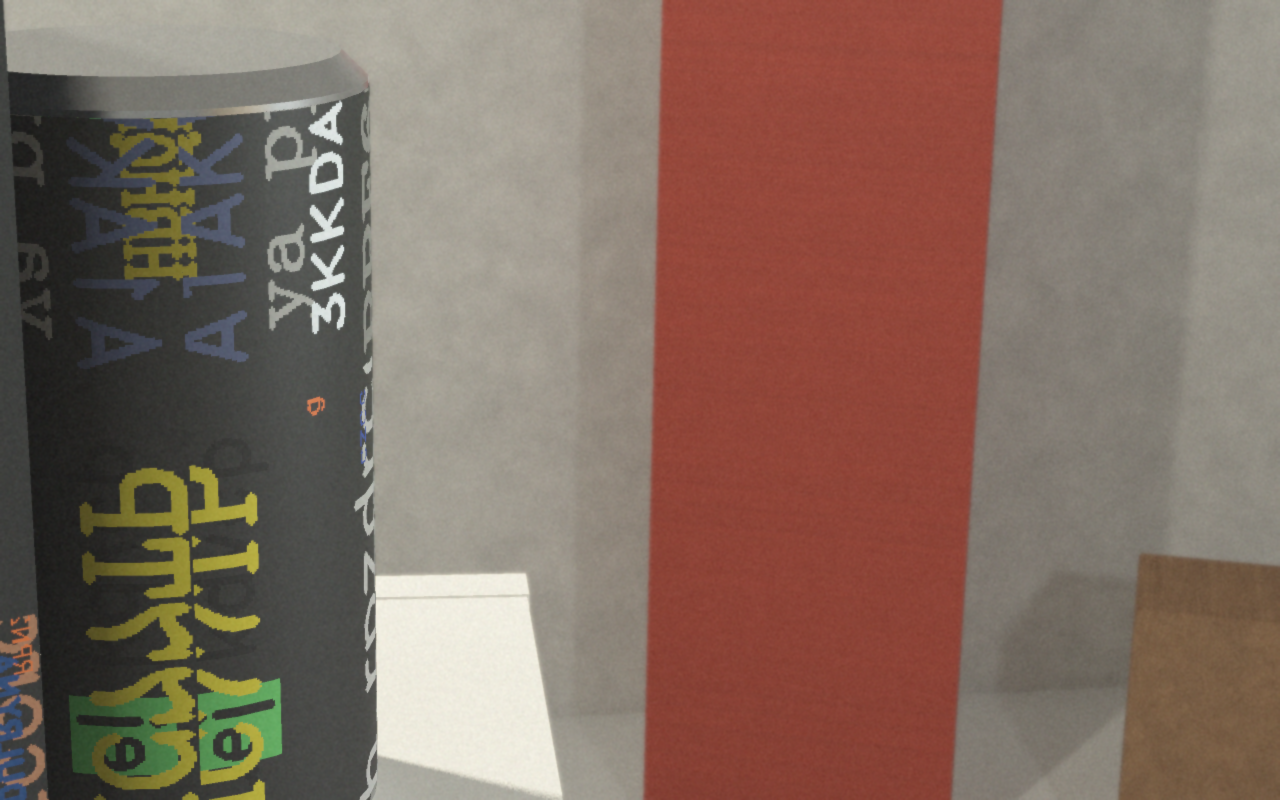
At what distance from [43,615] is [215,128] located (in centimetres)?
7.5

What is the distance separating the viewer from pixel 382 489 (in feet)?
11.19

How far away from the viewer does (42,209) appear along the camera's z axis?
1.005 feet

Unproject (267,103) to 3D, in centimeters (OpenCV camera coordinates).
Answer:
(-5.1, -4.0, 31.0)

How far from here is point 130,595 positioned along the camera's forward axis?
0.32m

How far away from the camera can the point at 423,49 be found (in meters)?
3.24

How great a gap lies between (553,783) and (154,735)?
77 millimetres

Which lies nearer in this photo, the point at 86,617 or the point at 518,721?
the point at 86,617

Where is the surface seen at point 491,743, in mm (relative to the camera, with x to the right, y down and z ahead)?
(-26, 59, 393)

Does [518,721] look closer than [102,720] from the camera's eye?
No

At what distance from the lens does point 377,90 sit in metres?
3.24

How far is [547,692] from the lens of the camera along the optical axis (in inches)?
139.77

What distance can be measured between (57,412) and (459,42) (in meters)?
2.98

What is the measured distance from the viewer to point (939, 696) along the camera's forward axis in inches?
121.08

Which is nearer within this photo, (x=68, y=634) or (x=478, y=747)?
(x=68, y=634)

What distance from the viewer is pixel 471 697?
41.1 centimetres

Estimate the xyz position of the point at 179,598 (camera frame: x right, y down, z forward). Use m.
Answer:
(-0.065, 0.028, 0.322)

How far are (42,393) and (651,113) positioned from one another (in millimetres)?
3041

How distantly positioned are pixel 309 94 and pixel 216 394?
44mm

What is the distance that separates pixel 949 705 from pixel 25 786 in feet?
9.36

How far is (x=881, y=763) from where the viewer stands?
3.12 meters
